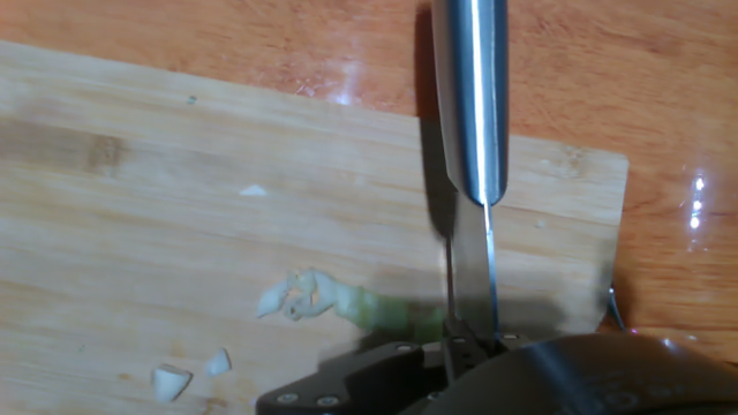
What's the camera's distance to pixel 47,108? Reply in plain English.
Seen from the camera, pixel 47,108 lies at a depth of 248 mm.
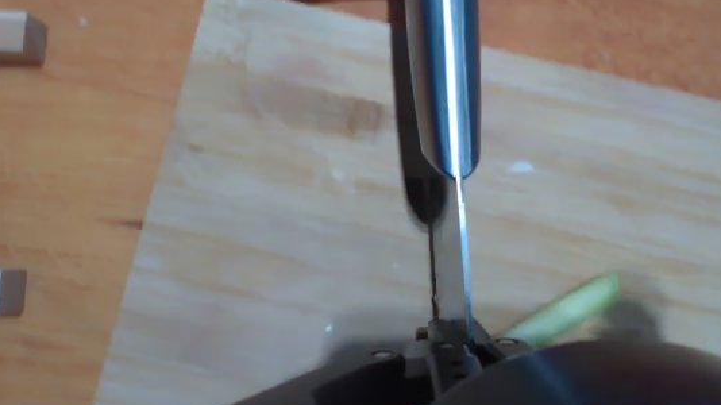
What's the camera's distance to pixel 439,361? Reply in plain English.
Seen from the camera, pixel 439,361 lies at a depth of 134 mm.
